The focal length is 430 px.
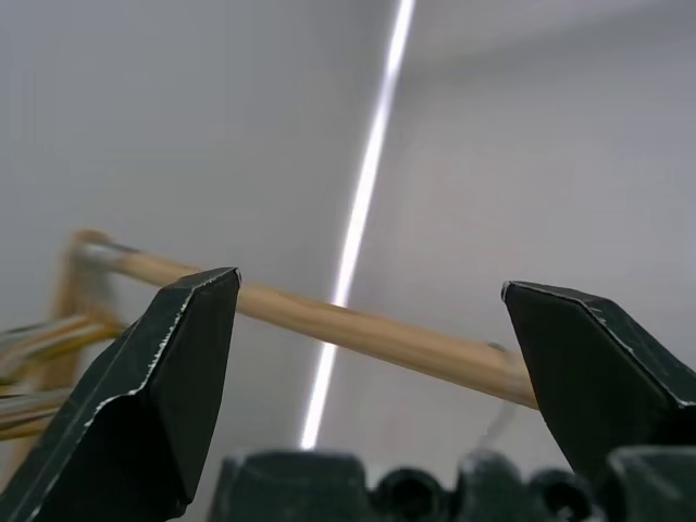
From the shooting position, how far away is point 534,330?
90 mm

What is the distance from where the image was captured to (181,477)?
6.5 cm

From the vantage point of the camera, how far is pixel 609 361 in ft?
0.220

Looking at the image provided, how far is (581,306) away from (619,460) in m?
0.027

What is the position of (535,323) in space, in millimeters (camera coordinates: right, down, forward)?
(40, 13, 89)

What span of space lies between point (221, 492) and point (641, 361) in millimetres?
61

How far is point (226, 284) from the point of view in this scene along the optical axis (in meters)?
0.091

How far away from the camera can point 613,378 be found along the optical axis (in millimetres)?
66

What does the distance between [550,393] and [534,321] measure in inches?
0.58

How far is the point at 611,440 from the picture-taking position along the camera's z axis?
0.066 m

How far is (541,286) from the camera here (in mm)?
90

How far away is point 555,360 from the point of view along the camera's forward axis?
81mm

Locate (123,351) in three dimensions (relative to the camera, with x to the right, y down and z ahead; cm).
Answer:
(-3.2, 1.3, 6.3)

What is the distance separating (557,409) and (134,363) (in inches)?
2.91

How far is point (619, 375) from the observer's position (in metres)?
0.065

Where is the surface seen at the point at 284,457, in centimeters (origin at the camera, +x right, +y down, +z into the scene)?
(-0.7, 2.5, 5.4)
